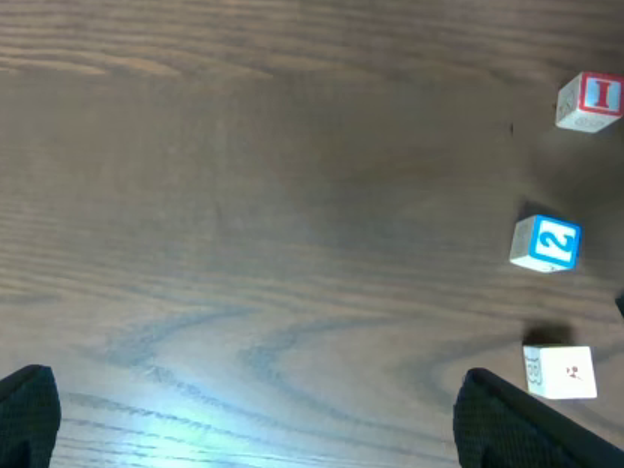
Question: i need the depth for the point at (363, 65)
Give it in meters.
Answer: roughly 0.386 m

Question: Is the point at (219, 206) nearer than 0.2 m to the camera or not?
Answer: nope

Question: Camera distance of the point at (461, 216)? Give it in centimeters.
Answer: roughly 37.0 cm

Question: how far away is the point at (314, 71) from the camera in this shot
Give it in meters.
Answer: roughly 0.383 m

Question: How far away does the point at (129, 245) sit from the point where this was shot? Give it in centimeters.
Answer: roughly 35.5 cm

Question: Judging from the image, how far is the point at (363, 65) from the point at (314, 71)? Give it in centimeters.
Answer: roughly 3.9 cm

